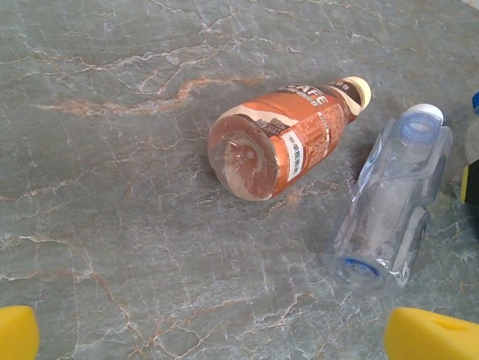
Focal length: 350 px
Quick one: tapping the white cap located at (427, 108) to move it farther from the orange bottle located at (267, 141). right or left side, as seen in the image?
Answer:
Left.
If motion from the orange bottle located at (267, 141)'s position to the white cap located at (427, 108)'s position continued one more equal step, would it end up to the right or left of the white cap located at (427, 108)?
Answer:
Right.
